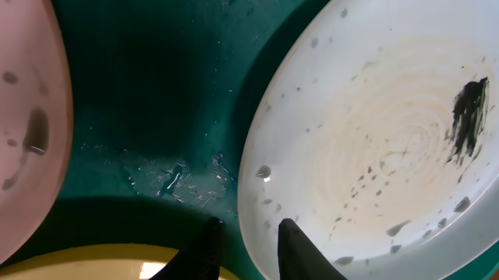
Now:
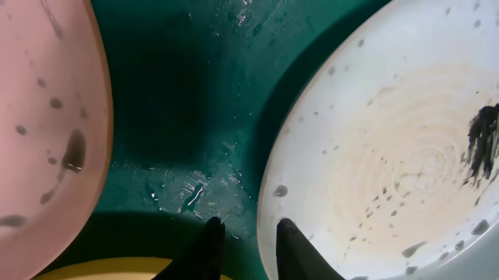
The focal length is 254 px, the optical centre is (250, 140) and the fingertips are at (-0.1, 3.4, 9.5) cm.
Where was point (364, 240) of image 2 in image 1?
[349, 220]
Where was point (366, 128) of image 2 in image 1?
[351, 105]
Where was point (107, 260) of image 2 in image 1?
[82, 247]
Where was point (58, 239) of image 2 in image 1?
[23, 227]
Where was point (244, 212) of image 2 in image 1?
[226, 195]
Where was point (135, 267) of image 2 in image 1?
[113, 253]
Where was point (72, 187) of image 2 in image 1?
[36, 171]
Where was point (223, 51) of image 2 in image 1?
[197, 22]
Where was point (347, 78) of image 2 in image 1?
[330, 50]
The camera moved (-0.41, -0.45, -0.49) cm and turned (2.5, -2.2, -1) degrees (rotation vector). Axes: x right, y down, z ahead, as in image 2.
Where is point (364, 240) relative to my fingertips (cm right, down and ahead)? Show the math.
Match in image 1: (349, 220)
Lens distortion: small
Corrected for the turn = (349, 220) rotated by (-2.5, 2.2, 1) degrees = (360, 236)
Parallax in x = 360 − 364 = -4 px, too small to triangulate
Depth by eye ≈ 14.5 cm
Right of the camera = (x − centre x) × depth ÷ focal length = (364 − 250) × 14.5 ÷ 254 = 6.5 cm
Down from the camera = (y − centre y) × depth ÷ focal length = (240 − 140) × 14.5 ÷ 254 = 5.7 cm
Offset = (right, down, depth) − fingertips = (6.5, 5.7, 14.5) − (-0.1, 3.4, 9.5) = (6.6, 2.3, 5.0) cm
Between the fingers? no
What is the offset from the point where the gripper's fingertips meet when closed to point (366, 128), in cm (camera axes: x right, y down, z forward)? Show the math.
Match in image 1: (351, 105)
Lens distortion: small
Corrected for the turn = (351, 105) rotated by (-2.5, 2.2, 1) degrees = (362, 118)
Parallax in y = 118 − 128 = -10 px
Pixels from centre = 118 − 140 = -22 px
Depth = (focal length × move down − pixels from centre × move ahead) ÷ parallax = (254 × (-0.45) − (-22) × (-0.49)) ÷ (-10) = (-114.3 − 10.78) ÷ (-10) = -125.08 ÷ (-10) = 12.5 cm
Right of the camera = (x − centre x) × depth ÷ focal length = (366 − 250) × 12.5 ÷ 254 = 5.7 cm
Down from the camera = (y − centre y) × depth ÷ focal length = (128 − 140) × 12.5 ÷ 254 = -0.6 cm
Offset = (right, down, depth) − fingertips = (5.7, -0.6, 12.5) − (-0.1, 3.4, 9.5) = (5.8, -4.0, 3.0) cm
Between the fingers? no
